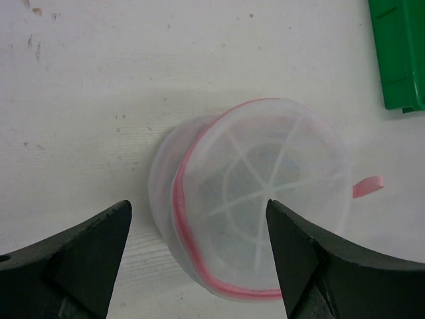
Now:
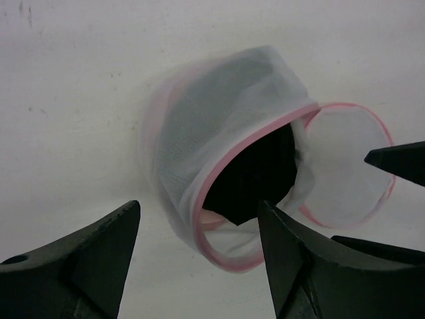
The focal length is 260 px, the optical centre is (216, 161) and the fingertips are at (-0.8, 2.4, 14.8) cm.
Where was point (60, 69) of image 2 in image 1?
[64, 104]
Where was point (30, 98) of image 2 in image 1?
[29, 132]
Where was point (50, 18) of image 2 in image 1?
[60, 55]
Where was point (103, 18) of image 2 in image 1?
[113, 63]
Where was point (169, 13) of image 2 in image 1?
[174, 66]
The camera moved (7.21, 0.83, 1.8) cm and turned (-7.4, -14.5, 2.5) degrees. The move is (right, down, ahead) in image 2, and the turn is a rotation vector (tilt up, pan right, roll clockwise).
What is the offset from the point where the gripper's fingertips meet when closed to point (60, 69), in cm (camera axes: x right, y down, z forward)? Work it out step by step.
Same point in image 1: (64, 104)
Lens distortion: small
With the camera's turn undone = (64, 104) rotated by (7.4, 14.5, -2.5) degrees = (136, 81)
Shift in x = 136 − 60 = 76 px
Pixels from centre = 136 − 216 = -80 px
Depth = (focal length × move right − pixels from centre × move ahead) ÷ shift = (260 × 7.21 − (-80) × 1.8) ÷ 76 = (1874.6 − (-144)) ÷ 76 = 2018.6 ÷ 76 = 26.6 cm
Right of the camera ≈ -16.2 cm
Down from the camera ≈ -9.6 cm
From the fingertips = (right, down, depth) − fingertips = (-16.2, -9.6, 26.6) − (-0.8, 2.4, 14.8) = (-15.4, -12.0, 11.8) cm
Would the fingertips close on that exact spot? no
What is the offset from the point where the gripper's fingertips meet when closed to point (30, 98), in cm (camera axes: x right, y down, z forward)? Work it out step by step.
Same point in image 1: (29, 132)
Lens distortion: small
With the camera's turn undone = (29, 132) rotated by (7.4, 14.5, -2.5) degrees = (111, 109)
Shift in x = 111 − 30 = 81 px
Pixels from centre = 111 − 216 = -105 px
Depth = (focal length × move right − pixels from centre × move ahead) ÷ shift = (260 × 7.21 − (-105) × 1.8) ÷ 81 = (1874.6 − (-189)) ÷ 81 = 2063.6 ÷ 81 = 25.5 cm
Right of the camera ≈ -18.6 cm
Down from the camera ≈ -6.2 cm
From the fingertips = (right, down, depth) − fingertips = (-18.6, -6.2, 25.5) − (-0.8, 2.4, 14.8) = (-17.8, -8.6, 10.7) cm
Would the fingertips close on that exact spot? no
